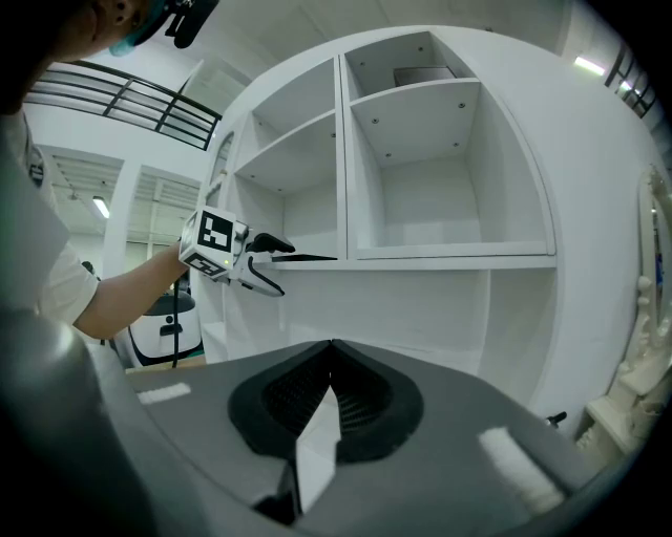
How far does pixel <340, 306> lie from the point of view of this shot in millimeters? Roughly is fine. Don't use digits.
Answer: five hundred three millimetres
How far does the camera sit from pixel <419, 170> in millimeters? Roughly is fine. Don't use digits.
Answer: three hundred eighty-eight millimetres
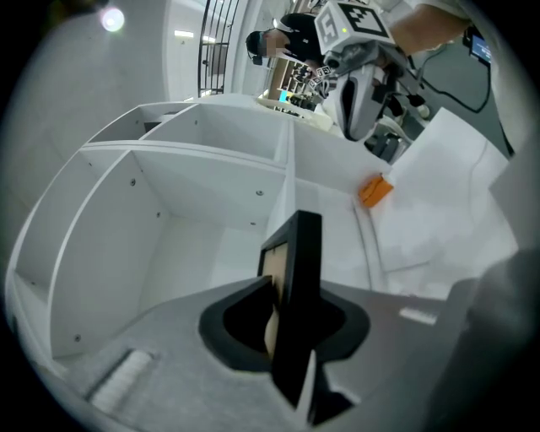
How far does pixel <297, 166> lie from the point of view of this shot in millimeters? Roughly is fine. Don't use digits.
Answer: five hundred thirty millimetres
How far does the camera sit from pixel <212, 253> in millimeters? Roughly is fine. Don't use digits.
Answer: three hundred twenty-nine millimetres
